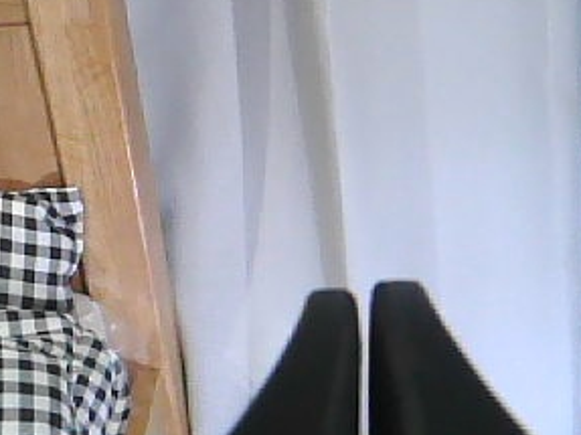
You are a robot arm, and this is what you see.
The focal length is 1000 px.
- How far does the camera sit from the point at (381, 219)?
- 0.945 meters.
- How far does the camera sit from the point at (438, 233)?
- 0.985 meters.
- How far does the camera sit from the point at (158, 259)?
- 0.938 meters.
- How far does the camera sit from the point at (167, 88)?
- 0.942 meters.
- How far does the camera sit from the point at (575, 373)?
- 1.045 meters.
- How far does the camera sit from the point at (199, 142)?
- 0.964 meters.
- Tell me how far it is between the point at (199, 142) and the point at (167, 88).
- 0.061 meters.
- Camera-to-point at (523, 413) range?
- 1.058 meters.
